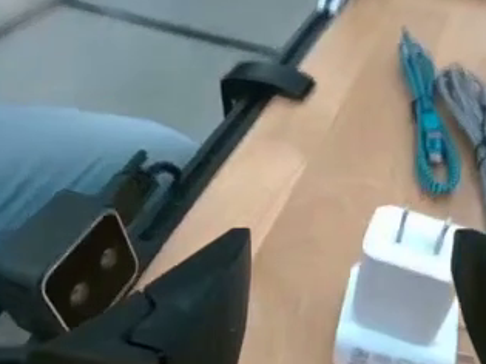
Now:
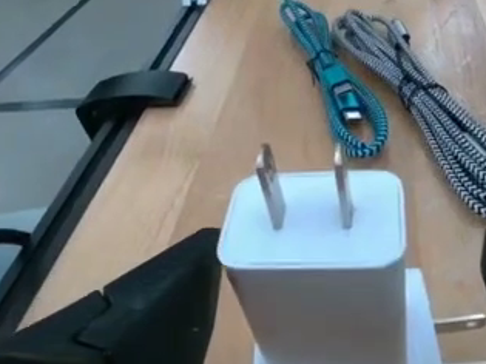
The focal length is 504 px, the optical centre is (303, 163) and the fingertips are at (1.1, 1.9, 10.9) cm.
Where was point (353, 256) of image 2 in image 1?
[434, 271]
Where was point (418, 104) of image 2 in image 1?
out of view
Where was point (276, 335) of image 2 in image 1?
[370, 299]
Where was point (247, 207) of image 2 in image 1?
[383, 225]
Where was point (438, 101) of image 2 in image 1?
out of view
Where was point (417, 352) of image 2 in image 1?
[443, 334]
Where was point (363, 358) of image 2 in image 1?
[412, 327]
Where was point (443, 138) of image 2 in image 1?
out of view
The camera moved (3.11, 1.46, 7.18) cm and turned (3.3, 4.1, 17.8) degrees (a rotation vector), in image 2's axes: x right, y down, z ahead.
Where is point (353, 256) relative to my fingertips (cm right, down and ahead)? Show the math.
In image 1: (434, 271)
Lens distortion: small
With the camera's turn undone = (434, 271) rotated by (-3.3, -4.1, -17.8) degrees = (429, 259)
Shift in x = 429 − 353 = 76 px
Pixels from centre = 429 − 303 = 126 px
Depth = (focal length × move right − pixels from centre × move ahead) ÷ shift = (504 × 3.11 − 126 × 7.18) ÷ 76 = (1567.44 − 904.68) ÷ 76 = 662.76 ÷ 76 = 8.7 cm
Right of the camera = (x − centre x) × depth ÷ focal length = (353 − 303) × 8.7 ÷ 504 = 0.9 cm
Down from the camera = (y − centre y) × depth ÷ focal length = (256 − 163) × 8.7 ÷ 504 = 1.6 cm
Offset = (right, down, depth) − fingertips = (0.9, 1.6, 8.7) − (1.1, 1.9, 10.9) = (-0.2, -0.3, -2.2) cm
Is that point where the fingertips would close? yes
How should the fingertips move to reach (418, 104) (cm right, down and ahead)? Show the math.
In image 1: out of view, so can't triangulate
Estimated depth ≈ 21.8 cm
Right of the camera = (x − centre x) × depth ÷ focal length = (418 − 303) × 21.8 ÷ 504 = 5.0 cm
Down from the camera = (y − centre y) × depth ÷ focal length = (104 − 163) × 21.8 ÷ 504 = -2.6 cm
Offset = (right, down, depth) − fingertips = (5.0, -2.6, 21.8) − (1.1, 1.9, 10.9) = (3.9, -4.5, 10.9) cm
Is that point where the fingertips would close? no
